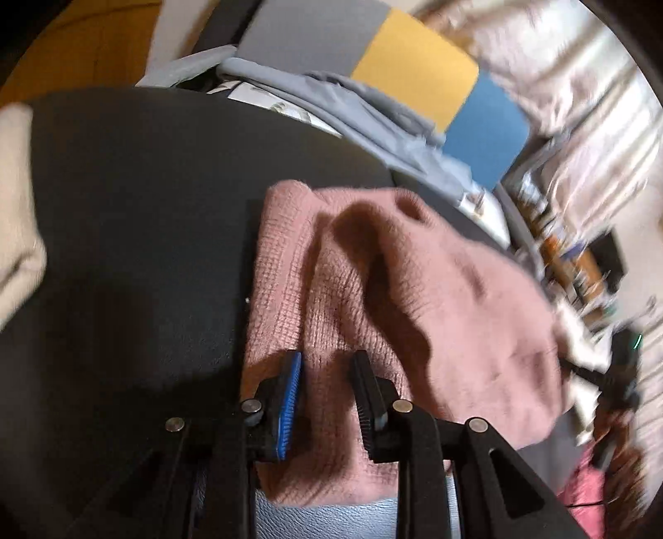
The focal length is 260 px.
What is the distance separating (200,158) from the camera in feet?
0.610

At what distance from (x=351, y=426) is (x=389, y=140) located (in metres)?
0.649

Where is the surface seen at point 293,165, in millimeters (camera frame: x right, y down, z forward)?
(-32, -125, 234)

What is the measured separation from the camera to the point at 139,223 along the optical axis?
0.444 feet

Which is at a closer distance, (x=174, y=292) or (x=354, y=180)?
(x=174, y=292)

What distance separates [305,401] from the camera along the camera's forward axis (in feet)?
0.351

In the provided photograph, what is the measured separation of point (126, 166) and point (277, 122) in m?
0.194

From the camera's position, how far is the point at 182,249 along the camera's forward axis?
14.3 cm

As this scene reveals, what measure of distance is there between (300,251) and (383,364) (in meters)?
0.077

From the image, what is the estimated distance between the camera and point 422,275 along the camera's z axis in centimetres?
12.9

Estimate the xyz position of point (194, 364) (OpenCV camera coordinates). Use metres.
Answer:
(-0.069, 0.039, 0.117)

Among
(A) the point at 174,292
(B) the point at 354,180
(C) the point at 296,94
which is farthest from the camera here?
(C) the point at 296,94

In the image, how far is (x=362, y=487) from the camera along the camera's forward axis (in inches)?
3.44

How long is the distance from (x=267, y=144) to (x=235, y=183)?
0.269 ft

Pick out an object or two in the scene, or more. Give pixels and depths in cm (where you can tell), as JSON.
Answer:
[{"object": "grey garment", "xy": [373, 121], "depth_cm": 55.0}, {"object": "cream cloth", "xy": [17, 216]}, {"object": "pink knitted sweater", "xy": [415, 282], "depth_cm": 12.6}, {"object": "dark table", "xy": [146, 187], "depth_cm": 14.9}]

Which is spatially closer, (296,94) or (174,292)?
(174,292)

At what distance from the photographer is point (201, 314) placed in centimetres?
13.1

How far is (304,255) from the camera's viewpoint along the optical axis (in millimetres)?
146
